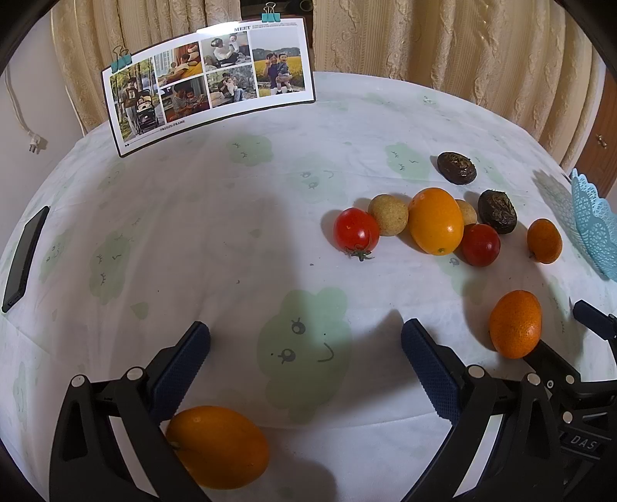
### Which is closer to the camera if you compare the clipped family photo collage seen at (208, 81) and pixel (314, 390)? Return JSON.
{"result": "pixel (314, 390)"}

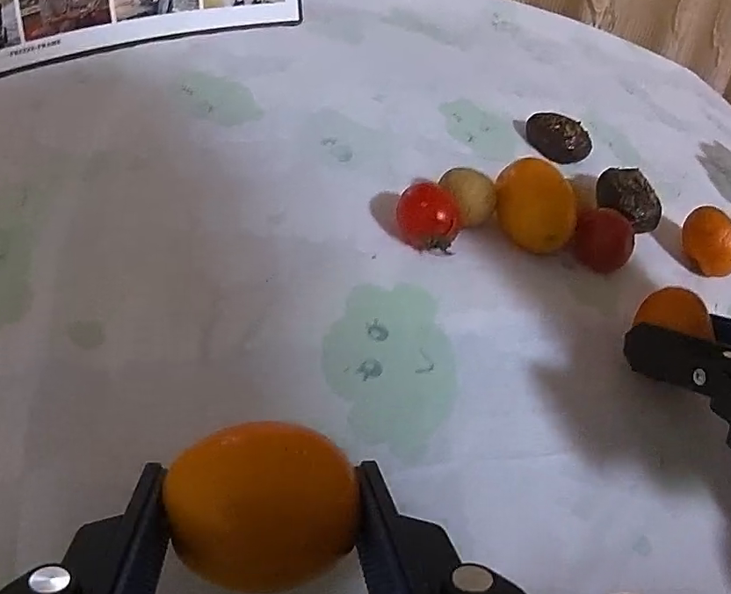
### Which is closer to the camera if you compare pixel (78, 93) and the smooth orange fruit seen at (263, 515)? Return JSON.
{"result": "smooth orange fruit seen at (263, 515)"}

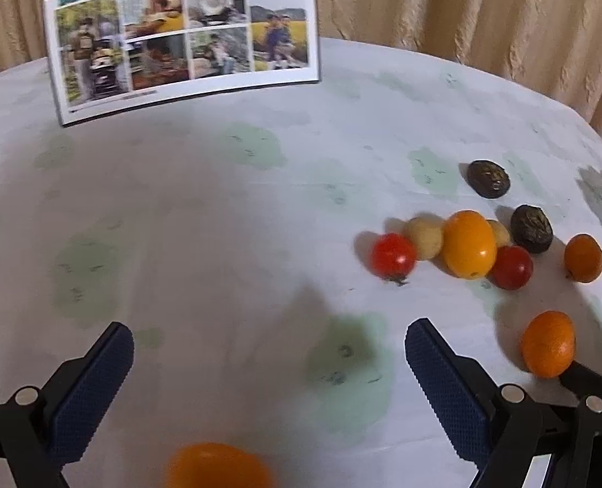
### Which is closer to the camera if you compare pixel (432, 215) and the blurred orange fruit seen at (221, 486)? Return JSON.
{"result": "blurred orange fruit seen at (221, 486)"}

